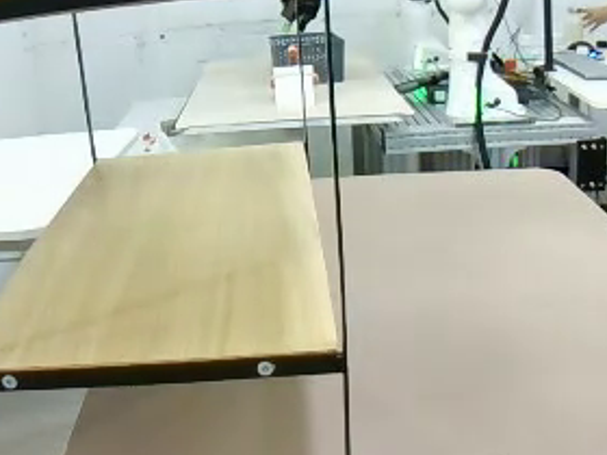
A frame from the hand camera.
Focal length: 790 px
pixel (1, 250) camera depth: 105.0 centimeters
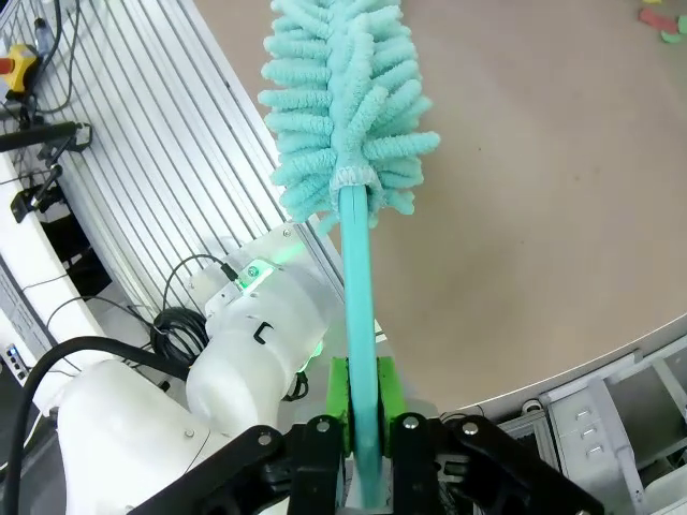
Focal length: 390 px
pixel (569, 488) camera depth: 6.9 centimeters
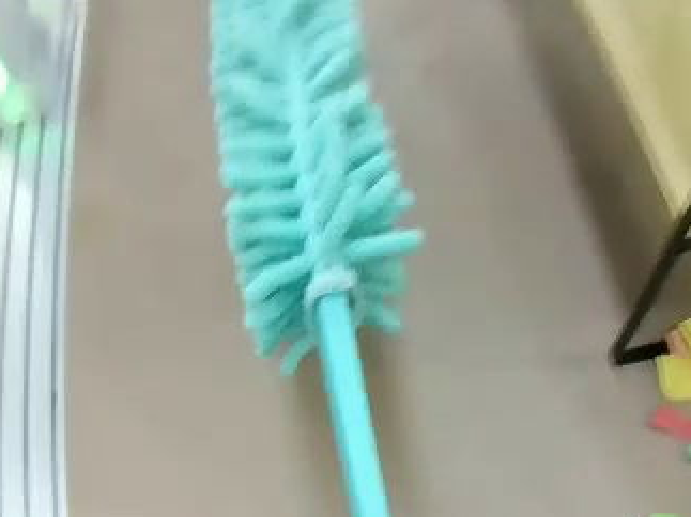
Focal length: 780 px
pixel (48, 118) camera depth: 87.9 centimeters
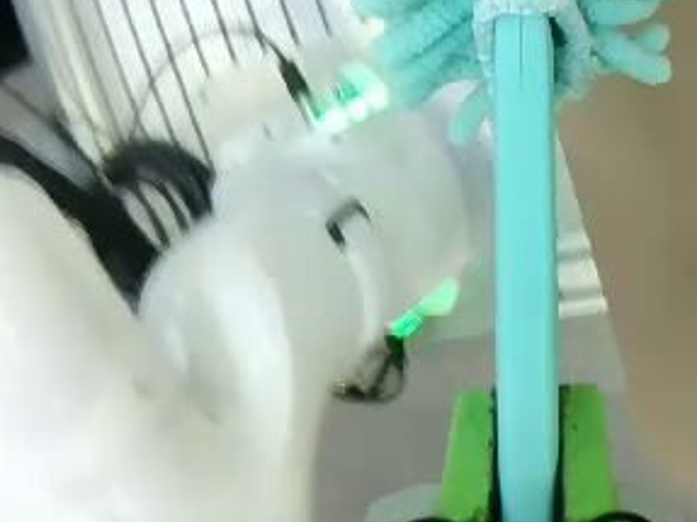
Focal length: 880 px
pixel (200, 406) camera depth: 37.7 centimeters
